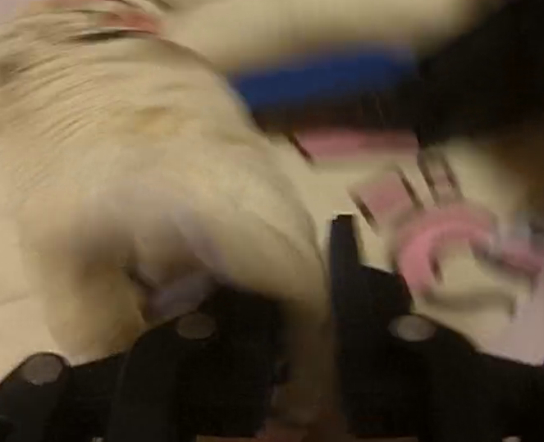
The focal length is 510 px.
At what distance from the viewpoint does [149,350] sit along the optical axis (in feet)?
0.262

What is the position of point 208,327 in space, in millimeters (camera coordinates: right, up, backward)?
(-11, -19, -86)

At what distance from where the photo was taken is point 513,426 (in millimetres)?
74

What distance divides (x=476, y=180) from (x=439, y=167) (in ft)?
0.044

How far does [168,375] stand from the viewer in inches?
2.92

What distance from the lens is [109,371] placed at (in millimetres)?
82

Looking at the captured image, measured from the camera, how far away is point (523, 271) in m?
0.144

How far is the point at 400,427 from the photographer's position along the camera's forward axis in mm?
76

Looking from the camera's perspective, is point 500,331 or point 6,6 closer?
point 500,331

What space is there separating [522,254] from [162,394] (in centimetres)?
12.1

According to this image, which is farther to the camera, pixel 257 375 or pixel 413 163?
pixel 413 163

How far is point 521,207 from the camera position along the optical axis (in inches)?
5.97

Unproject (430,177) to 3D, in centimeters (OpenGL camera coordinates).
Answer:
(5.2, 1.3, -16.0)

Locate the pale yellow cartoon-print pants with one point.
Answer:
(76, 190)

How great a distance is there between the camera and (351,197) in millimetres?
161

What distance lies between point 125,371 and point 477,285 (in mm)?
108

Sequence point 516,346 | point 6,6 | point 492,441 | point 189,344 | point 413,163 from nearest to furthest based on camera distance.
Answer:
point 492,441 < point 189,344 < point 516,346 < point 413,163 < point 6,6

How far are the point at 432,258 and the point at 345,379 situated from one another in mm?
80
